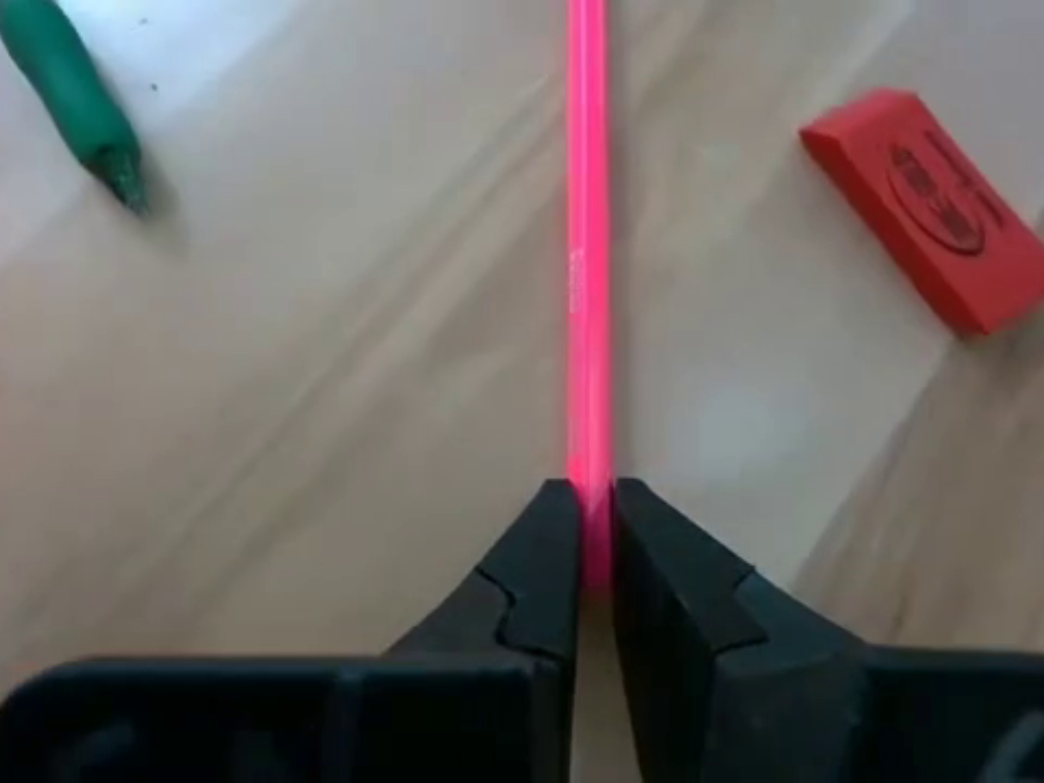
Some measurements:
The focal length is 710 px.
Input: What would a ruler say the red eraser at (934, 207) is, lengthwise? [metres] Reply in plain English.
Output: The longest side of the red eraser at (934, 207) is approximately 0.048 metres.
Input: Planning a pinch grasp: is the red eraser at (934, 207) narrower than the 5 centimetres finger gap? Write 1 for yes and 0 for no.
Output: 1
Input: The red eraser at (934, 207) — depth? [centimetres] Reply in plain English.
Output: Measured from the camera, the red eraser at (934, 207) is 12.1 centimetres away.
